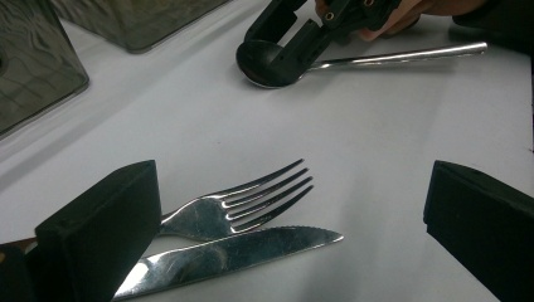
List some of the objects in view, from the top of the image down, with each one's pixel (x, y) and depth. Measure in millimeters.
- translucent plastic container: [40, 68], 147 mm
- silver fork: [234, 210], 133 mm
- silver knife: [188, 266], 115 mm

